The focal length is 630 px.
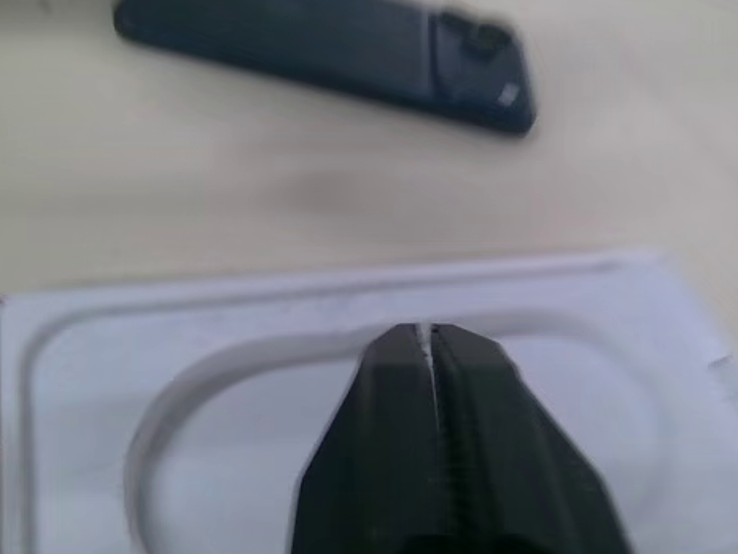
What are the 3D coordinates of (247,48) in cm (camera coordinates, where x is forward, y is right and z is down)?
(22.8, -4.4, -8.2)

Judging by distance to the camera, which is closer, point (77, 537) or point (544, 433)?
point (544, 433)

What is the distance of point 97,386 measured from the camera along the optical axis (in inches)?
4.53

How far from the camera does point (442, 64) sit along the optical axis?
253mm

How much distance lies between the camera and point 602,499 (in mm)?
63

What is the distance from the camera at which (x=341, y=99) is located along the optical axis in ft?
0.82

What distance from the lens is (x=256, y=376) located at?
12.5cm

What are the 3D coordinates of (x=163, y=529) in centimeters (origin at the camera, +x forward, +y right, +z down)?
(10.3, -3.5, 4.2)

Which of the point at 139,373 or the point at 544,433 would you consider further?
the point at 139,373

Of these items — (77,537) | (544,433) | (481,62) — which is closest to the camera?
(544,433)

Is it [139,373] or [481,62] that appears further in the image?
[481,62]

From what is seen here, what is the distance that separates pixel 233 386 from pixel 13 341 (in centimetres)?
4.3

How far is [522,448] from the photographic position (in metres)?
0.07

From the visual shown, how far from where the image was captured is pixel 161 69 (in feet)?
0.77

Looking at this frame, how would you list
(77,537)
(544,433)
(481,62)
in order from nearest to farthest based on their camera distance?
(544,433)
(77,537)
(481,62)

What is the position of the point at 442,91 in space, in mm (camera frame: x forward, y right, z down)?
(241, 28, -70)

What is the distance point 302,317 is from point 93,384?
45 millimetres

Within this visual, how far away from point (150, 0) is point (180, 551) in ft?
0.66

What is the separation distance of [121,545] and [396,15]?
0.772ft

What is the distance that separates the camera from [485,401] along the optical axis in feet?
0.23

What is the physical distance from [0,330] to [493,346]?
0.10m

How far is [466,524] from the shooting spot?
61mm
